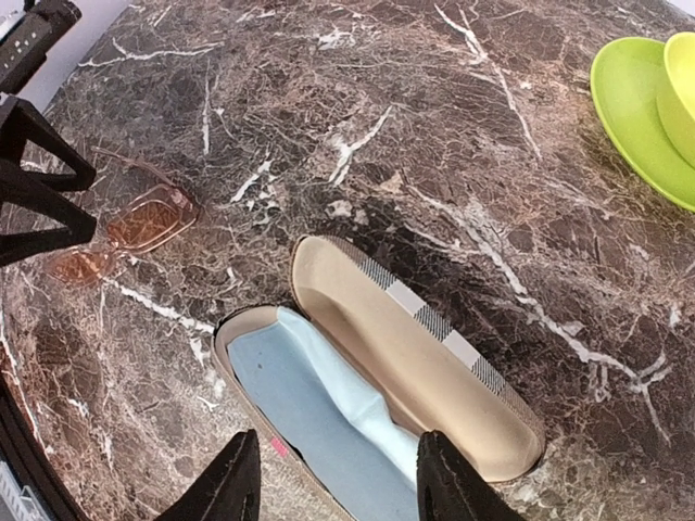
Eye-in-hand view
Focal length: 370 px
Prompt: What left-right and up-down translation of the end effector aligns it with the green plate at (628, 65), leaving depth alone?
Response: 21.5 cm right; 13.6 cm up.

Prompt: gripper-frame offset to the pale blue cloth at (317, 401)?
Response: 1.1 cm left; 5.9 cm down; 7.4 cm forward.

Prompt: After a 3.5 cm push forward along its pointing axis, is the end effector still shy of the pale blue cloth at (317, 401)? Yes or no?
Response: Yes.

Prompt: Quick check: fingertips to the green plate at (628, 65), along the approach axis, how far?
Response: Approximately 17.4 cm.

